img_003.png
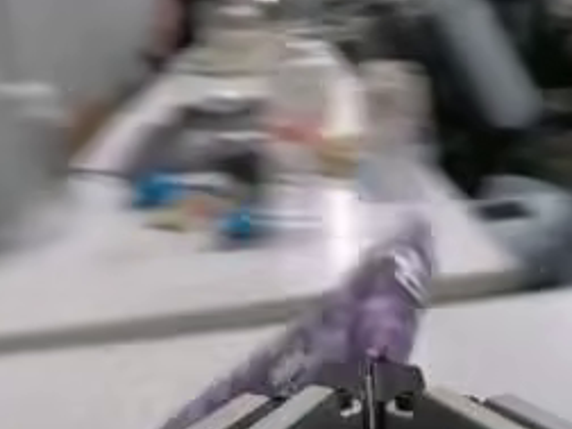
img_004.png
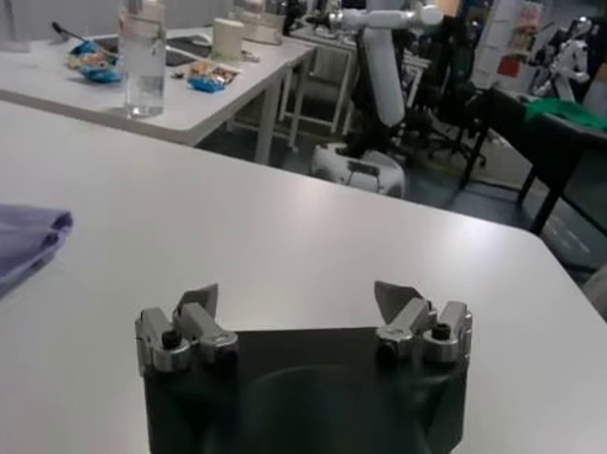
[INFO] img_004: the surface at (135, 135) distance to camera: 25.6 inches
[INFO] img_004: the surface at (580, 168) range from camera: 90.2 inches
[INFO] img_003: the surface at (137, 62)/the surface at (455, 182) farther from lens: the surface at (137, 62)
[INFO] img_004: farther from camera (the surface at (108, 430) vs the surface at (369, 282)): the surface at (369, 282)
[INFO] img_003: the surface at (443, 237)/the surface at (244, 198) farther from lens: the surface at (244, 198)
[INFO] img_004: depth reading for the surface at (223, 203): 20.2 inches
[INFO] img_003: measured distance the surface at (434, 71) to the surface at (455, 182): 17.3 inches
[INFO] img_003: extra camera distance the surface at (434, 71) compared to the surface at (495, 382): 85.7 inches
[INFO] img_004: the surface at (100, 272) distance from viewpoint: 14.2 inches
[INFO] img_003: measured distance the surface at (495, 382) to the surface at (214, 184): 24.2 inches
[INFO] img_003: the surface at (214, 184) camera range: 42.5 inches
